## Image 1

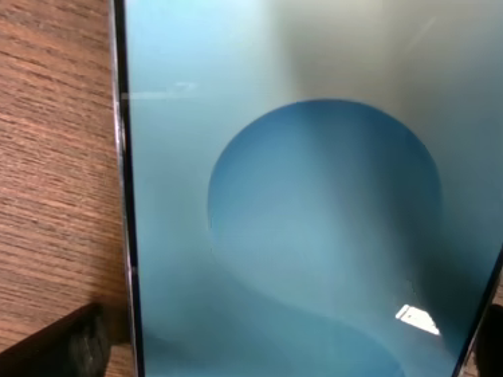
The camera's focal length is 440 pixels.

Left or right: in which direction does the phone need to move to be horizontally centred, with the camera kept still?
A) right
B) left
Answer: B
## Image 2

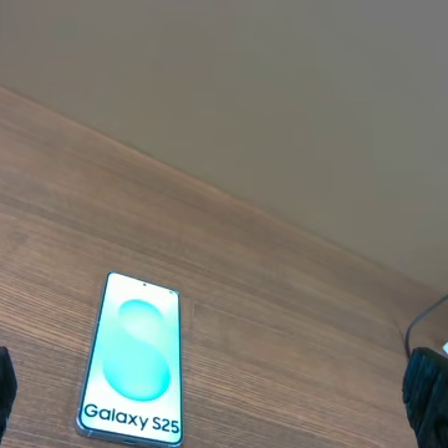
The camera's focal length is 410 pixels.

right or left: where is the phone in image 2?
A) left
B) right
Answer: A
